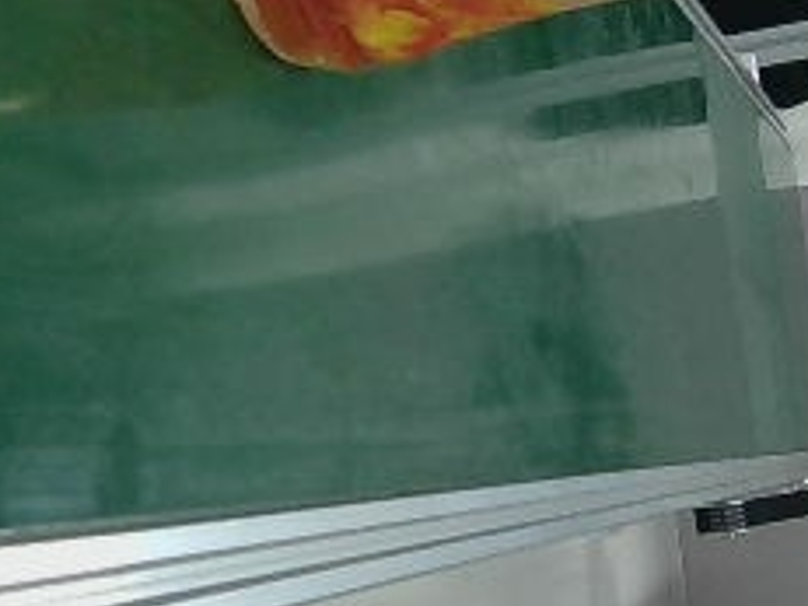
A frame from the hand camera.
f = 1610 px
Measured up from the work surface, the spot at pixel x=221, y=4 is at 0 millimetres.
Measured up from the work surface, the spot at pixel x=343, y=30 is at 17 millimetres.
